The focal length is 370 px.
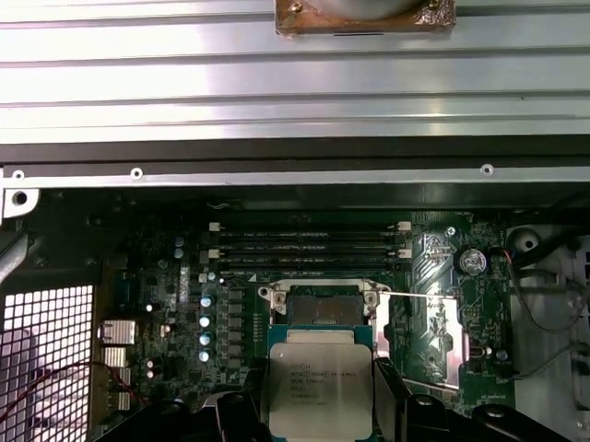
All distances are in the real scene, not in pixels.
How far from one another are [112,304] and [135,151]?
0.571 ft

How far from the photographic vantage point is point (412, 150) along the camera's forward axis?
5.54 inches

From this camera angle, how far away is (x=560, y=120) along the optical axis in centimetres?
30.5

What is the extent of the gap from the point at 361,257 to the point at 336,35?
0.199 metres

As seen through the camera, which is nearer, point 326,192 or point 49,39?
point 326,192

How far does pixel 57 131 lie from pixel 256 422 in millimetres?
340

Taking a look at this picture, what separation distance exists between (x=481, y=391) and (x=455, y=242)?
0.376 ft

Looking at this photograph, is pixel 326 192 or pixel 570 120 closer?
pixel 326 192

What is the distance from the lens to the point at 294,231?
290 mm

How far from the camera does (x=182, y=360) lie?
0.285 m

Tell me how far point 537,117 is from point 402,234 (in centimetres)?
16.5

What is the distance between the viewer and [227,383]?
281 mm

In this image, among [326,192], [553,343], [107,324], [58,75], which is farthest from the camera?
[58,75]

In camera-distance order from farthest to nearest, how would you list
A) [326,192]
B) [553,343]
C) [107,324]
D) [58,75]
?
[58,75] > [553,343] > [107,324] > [326,192]

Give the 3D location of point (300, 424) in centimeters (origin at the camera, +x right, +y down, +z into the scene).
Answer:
(0.3, 8.2, 15.0)

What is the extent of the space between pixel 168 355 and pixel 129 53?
10.63 inches

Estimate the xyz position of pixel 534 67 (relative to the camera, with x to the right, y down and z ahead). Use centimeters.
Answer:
(20.6, -13.6, 31.0)

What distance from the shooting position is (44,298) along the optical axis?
210mm

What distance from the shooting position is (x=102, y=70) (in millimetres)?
333

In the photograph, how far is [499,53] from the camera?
1.028ft

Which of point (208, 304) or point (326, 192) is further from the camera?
point (208, 304)

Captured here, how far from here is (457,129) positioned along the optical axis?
0.310 m

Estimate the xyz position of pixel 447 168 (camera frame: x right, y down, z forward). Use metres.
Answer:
(0.059, -0.022, 0.141)
